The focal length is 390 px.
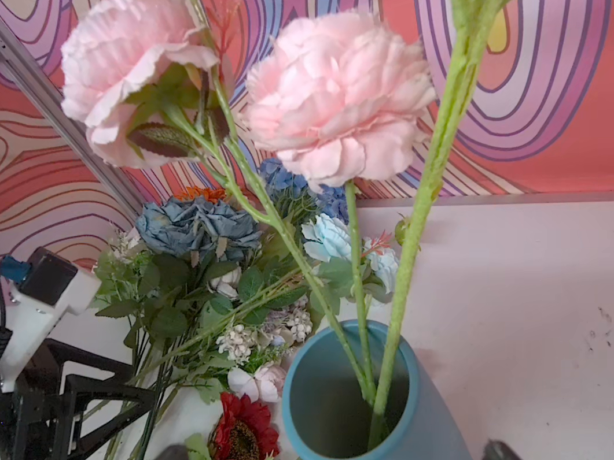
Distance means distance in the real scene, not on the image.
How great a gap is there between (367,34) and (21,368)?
31.7 centimetres

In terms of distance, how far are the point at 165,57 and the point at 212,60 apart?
0.066ft

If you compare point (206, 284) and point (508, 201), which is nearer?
point (206, 284)

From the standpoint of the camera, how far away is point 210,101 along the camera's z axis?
7.50 inches

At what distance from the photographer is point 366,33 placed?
0.457 feet

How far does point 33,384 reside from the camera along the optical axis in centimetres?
29.0

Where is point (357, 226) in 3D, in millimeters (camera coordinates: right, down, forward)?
(25, -1, 191)

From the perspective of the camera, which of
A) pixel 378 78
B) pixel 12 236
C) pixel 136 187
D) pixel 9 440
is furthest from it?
pixel 136 187

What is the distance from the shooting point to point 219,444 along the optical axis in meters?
0.357

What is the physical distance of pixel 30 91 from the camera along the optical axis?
72.7cm

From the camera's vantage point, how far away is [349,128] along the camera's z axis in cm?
14.4

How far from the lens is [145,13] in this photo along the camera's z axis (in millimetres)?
167

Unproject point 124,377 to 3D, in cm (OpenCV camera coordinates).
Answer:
(-17.7, 13.6, 39.3)

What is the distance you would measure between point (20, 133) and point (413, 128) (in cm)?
79.7

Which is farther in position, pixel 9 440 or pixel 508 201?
pixel 508 201

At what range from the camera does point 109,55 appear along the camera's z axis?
0.164 meters

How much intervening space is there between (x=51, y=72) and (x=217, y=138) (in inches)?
27.41

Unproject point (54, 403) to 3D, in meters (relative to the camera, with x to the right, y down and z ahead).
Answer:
(-0.180, 0.118, 0.290)

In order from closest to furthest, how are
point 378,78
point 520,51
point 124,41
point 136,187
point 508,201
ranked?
point 378,78
point 124,41
point 520,51
point 508,201
point 136,187

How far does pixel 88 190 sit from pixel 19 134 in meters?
0.144

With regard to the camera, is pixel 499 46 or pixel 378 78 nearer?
pixel 378 78

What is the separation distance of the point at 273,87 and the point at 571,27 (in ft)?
1.312

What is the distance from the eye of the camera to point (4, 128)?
2.321 ft
